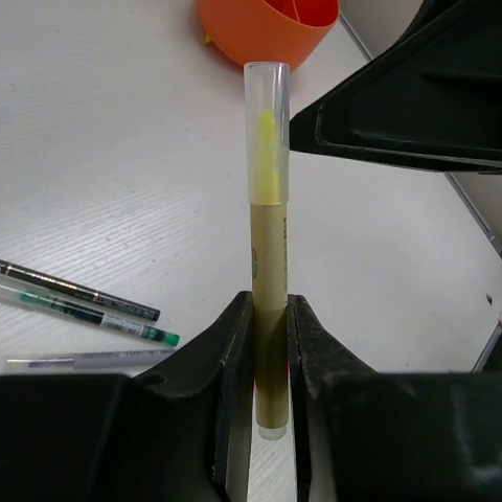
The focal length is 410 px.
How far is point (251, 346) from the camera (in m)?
0.12
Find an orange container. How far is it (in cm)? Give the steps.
Position in the image: (251, 30)
Opposite edges: (207, 35), (324, 35)
Span in pixels = 324 - 207 = 117 px
Real span ≈ 12.7 cm
Distance = focal length × real span / span in pixels = 410 × 12.7 / 117 = 44.5 cm
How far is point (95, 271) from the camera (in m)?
0.31
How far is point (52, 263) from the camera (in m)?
0.29
